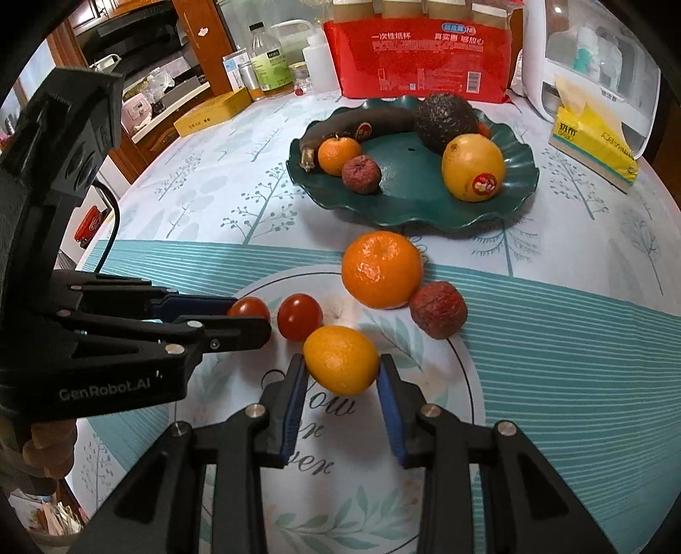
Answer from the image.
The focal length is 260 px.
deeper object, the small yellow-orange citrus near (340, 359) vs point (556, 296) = Point (556, 296).
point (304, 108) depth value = 36 cm.
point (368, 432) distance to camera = 12 cm.
